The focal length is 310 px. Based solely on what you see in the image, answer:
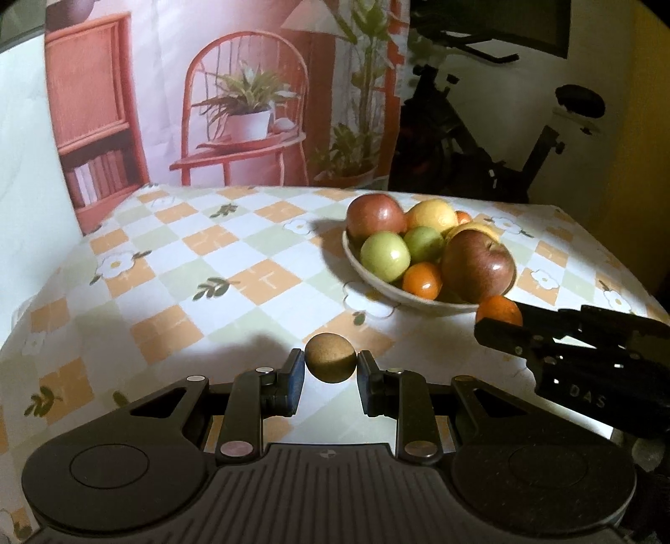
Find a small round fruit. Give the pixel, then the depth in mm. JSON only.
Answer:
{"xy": [331, 357], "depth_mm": 150}

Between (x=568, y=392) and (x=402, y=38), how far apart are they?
1.371 m

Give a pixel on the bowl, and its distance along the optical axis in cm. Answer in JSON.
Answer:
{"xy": [366, 275], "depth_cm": 28.4}

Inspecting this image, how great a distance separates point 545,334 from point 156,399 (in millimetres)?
236

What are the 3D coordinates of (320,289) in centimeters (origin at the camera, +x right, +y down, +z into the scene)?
(-0.8, 0.6, 30.3)

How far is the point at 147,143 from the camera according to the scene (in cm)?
62.6

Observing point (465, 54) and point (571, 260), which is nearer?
point (571, 260)

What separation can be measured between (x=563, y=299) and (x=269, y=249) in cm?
36.1

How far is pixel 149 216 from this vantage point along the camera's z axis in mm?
413

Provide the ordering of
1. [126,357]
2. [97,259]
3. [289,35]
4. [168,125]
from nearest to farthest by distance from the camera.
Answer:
[126,357] → [97,259] → [168,125] → [289,35]

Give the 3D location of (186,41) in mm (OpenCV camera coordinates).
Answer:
(-348, -594, 535)

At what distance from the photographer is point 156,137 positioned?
25.04 inches

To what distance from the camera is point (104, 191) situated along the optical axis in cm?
59.7

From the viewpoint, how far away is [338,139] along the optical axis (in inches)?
42.30

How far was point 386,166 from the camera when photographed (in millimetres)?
1338

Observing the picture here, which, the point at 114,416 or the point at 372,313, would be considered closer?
the point at 114,416

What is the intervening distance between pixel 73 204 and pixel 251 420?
0.799m

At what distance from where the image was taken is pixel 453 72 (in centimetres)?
122.3

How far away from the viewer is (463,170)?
1212 millimetres
